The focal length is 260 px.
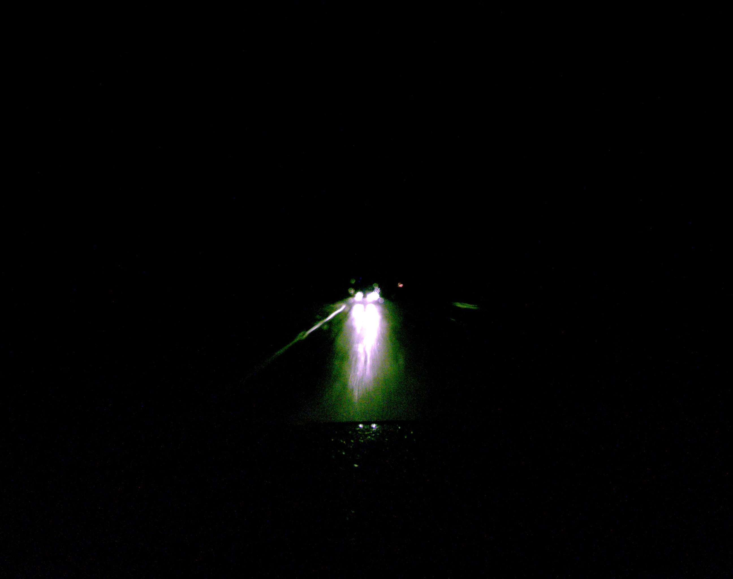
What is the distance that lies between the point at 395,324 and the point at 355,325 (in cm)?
191

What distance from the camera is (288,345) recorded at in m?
7.50

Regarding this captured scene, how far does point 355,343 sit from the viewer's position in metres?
8.15

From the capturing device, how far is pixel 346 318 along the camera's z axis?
15399 mm

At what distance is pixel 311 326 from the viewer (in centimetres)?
1039

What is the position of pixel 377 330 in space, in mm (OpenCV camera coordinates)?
(412, 1549, 10553)

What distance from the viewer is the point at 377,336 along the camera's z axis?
9.11 m

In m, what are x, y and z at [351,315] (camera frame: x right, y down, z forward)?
(-1.06, 1.52, 16.65)

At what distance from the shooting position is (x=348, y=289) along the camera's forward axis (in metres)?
78.3

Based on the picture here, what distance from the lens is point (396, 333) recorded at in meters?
9.45

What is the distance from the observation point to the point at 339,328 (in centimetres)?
1141

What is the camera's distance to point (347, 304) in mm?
28547

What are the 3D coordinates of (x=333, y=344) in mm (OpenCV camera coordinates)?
(-1078, 1642, 8150)

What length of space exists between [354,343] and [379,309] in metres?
13.1
